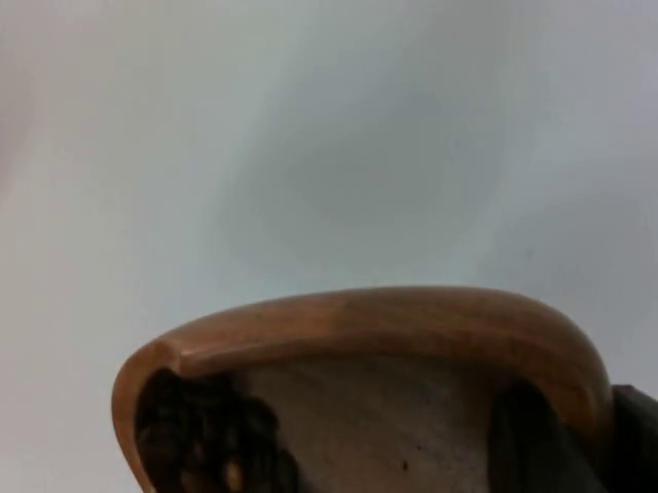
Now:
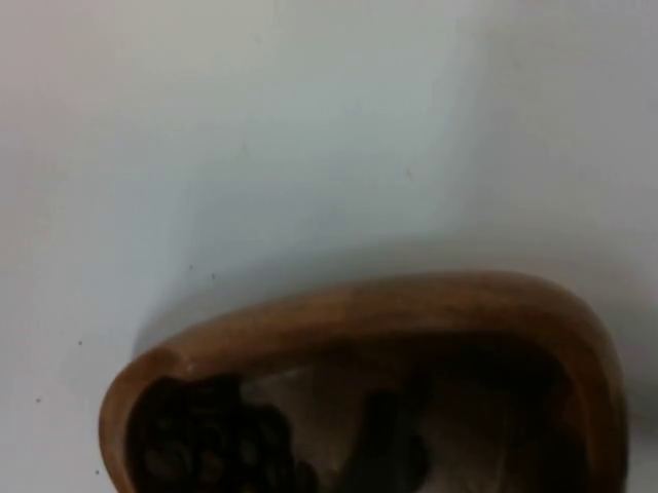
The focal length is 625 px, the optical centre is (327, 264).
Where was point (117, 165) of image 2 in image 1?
[289, 279]
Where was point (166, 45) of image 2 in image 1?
[328, 225]
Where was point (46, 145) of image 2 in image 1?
[254, 260]
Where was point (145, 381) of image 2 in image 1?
moved
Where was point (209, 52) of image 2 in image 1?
[350, 233]
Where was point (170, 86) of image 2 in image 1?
[326, 245]
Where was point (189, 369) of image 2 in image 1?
moved
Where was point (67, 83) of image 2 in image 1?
[272, 232]
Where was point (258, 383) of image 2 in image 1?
moved
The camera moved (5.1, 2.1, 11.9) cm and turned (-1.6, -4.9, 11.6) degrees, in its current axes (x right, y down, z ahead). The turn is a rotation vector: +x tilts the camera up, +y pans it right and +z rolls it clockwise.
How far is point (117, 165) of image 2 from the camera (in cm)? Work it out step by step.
In image 1: (289, 279)
Lens distortion: small
Corrected for the turn = (289, 279) rotated by (1.6, 4.9, -11.6) degrees = (344, 264)
Parallax in x = 344 - 117 = 227 px
Pixels from centre = 344 - 327 = 17 px
Depth = (focal length × move right - pixels from centre × move ahead) / parallax = (625 × 5.1 - 17 × 11.9) / 227 = (3187.5 - 202.3) / 227 = 2985.2 / 227 = 13.2 cm
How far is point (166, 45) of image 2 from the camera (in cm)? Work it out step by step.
In image 1: (328, 225)
Lens distortion: small
Corrected for the turn = (328, 225) rotated by (1.6, 4.9, -11.6) degrees = (372, 203)
Parallax in x = 372 - 166 = 206 px
Pixels from centre = 372 - 327 = 45 px
Depth = (focal length × move right - pixels from centre × move ahead) / parallax = (625 × 5.1 - 45 × 11.9) / 206 = (3187.5 - 535.5) / 206 = 2652 / 206 = 12.9 cm
